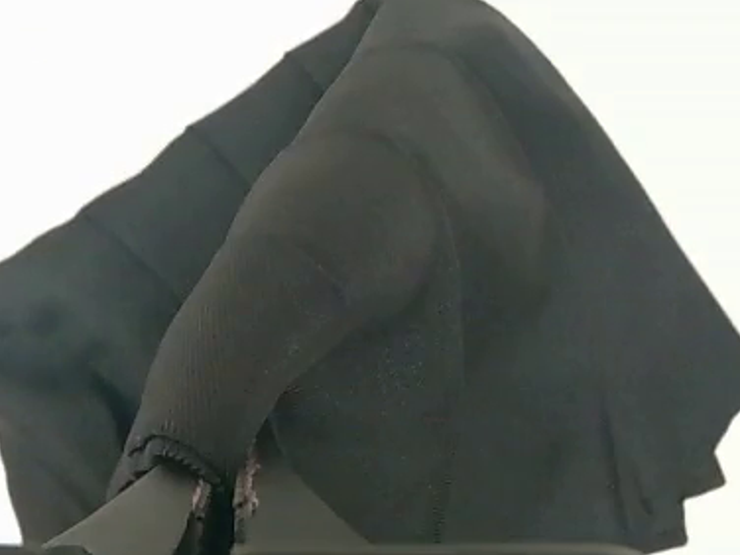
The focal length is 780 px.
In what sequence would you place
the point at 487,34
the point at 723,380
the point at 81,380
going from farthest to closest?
the point at 723,380 > the point at 487,34 > the point at 81,380

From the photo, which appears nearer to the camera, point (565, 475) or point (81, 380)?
point (81, 380)

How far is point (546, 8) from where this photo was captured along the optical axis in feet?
1.07

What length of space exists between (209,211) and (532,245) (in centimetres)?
10.2

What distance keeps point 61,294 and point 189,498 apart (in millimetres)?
146

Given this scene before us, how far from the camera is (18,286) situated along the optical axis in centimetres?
21.7

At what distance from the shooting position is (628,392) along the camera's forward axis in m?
0.28

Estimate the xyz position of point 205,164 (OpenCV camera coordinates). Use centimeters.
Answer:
(-5.3, -3.6, 24.4)

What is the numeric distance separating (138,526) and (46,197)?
205mm

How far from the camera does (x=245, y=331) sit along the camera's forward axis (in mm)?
129

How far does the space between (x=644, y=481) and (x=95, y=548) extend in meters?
0.25

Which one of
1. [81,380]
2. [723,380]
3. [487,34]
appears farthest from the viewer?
[723,380]

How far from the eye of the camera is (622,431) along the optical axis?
28.2 cm

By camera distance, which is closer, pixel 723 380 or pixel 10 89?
pixel 10 89

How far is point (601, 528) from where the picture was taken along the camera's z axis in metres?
0.28

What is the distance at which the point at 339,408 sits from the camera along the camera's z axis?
0.17 meters

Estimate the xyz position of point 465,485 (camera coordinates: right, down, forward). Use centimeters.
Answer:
(3.0, 6.6, 24.5)

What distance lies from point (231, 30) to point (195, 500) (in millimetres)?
225

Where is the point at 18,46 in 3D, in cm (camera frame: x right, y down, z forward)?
(-12.0, -7.9, 25.3)

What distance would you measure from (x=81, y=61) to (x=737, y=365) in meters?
0.27

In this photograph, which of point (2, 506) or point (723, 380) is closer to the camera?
point (2, 506)

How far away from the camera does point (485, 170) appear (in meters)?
0.24

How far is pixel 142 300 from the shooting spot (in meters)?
0.23
